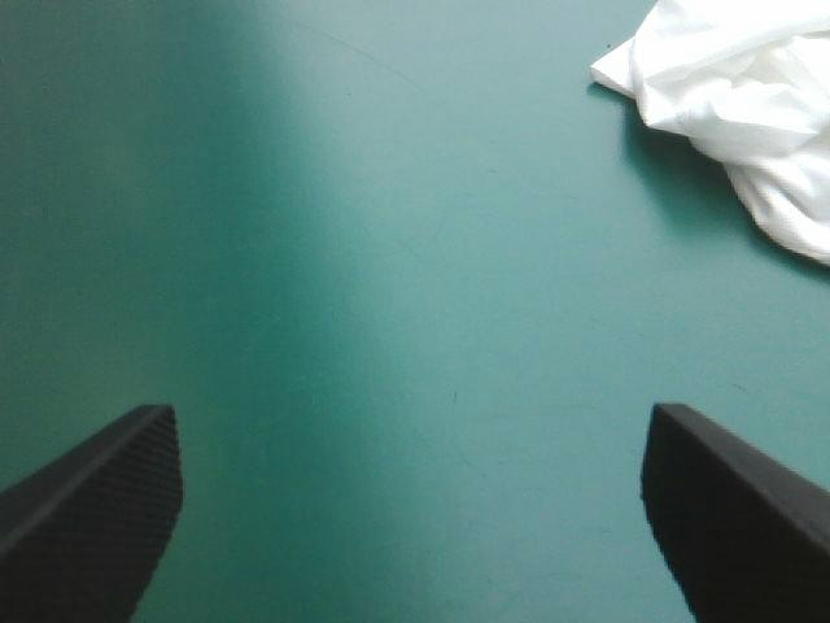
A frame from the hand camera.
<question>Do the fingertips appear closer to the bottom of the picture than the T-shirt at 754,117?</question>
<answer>yes</answer>
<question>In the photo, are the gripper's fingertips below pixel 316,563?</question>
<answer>no</answer>
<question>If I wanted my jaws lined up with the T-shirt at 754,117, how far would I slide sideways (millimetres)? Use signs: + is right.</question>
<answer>+163</answer>
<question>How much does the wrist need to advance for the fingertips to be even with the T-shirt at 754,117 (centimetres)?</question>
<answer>21.2</answer>
